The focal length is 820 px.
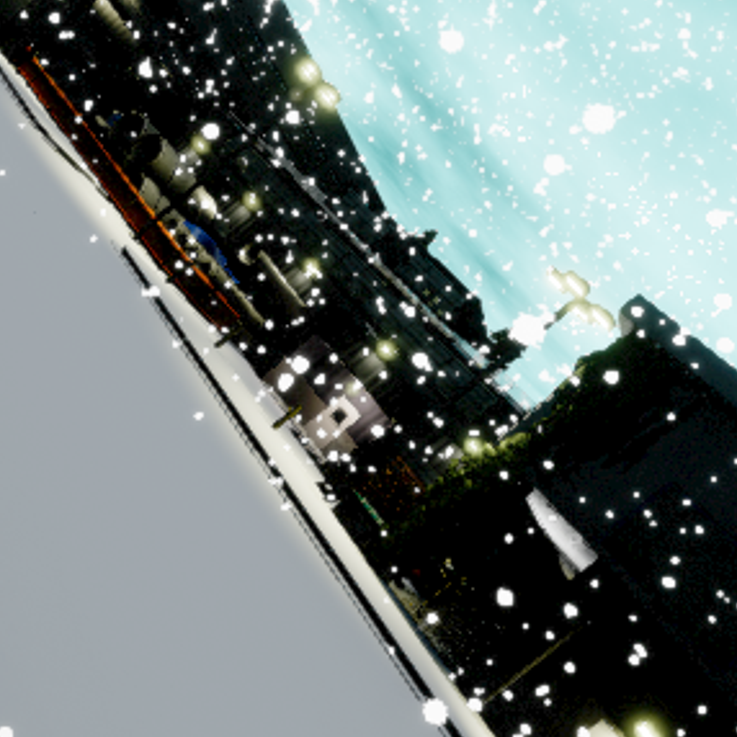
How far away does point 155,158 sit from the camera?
3677 centimetres

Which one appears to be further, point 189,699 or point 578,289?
point 578,289

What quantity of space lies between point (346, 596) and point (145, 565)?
10764 millimetres

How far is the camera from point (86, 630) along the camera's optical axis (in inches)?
261

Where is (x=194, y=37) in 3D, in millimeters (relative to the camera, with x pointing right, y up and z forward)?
(-10611, 20124, 47511)

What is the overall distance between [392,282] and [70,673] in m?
33.7

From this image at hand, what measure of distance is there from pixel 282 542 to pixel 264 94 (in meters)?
43.7

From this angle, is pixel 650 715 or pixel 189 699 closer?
pixel 189 699

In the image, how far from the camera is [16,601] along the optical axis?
5.91 meters

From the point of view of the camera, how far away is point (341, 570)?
65.5 feet

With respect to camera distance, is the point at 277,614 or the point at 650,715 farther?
the point at 650,715

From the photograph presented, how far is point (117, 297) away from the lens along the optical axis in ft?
64.1

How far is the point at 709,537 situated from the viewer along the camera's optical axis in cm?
2310

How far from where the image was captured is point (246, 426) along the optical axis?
72.7ft

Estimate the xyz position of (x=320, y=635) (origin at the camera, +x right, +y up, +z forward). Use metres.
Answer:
(-0.92, -4.39, 14.20)

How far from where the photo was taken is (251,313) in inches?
1525

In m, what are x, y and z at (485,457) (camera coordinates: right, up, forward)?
(3.06, -2.41, 24.66)

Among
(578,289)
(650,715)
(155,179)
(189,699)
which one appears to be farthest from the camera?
(155,179)

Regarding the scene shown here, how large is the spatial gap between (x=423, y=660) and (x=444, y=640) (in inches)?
318

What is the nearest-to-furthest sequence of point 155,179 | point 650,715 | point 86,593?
point 86,593 → point 650,715 → point 155,179

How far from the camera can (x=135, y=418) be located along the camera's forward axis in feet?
42.3

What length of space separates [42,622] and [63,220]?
53.9 ft

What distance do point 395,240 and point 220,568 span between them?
110ft
